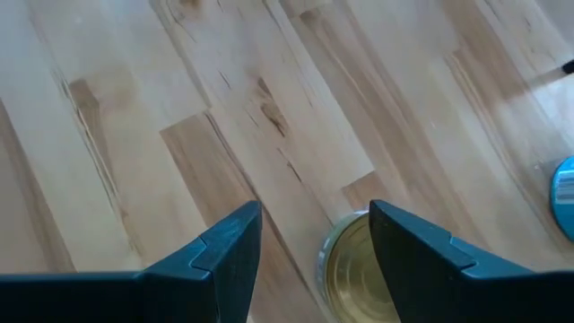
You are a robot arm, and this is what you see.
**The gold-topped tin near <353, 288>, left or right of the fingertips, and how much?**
Right by 27 millimetres

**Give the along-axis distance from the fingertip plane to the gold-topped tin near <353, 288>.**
44 millimetres

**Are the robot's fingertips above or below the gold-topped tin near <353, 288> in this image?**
Above

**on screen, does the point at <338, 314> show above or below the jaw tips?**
Below

